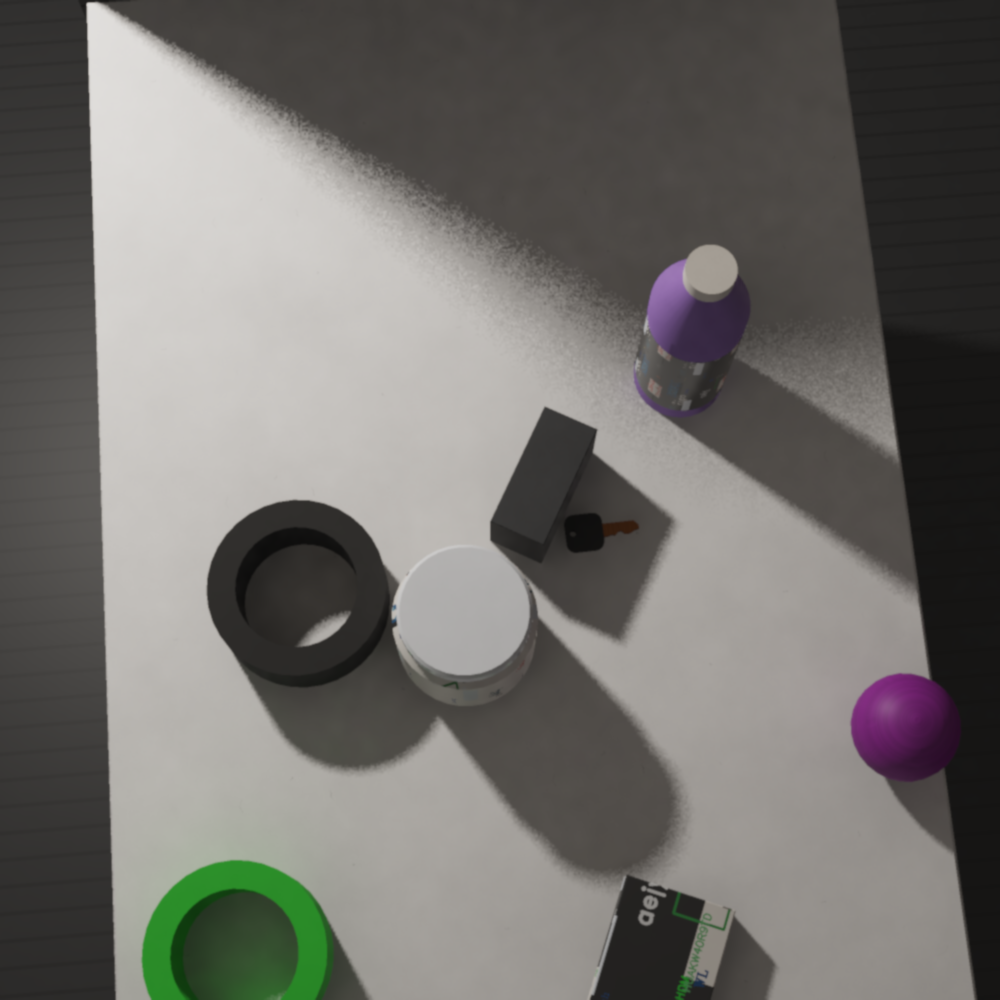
camera range to the key at (592, 531) - 121 cm.
depth of the ball at (905, 727) - 112 cm.
the jar at (465, 625) to the ball at (905, 727) dist - 27 cm.
the jar at (465, 625) observed depth - 110 cm.
estimated depth of point (257, 674) - 118 cm.
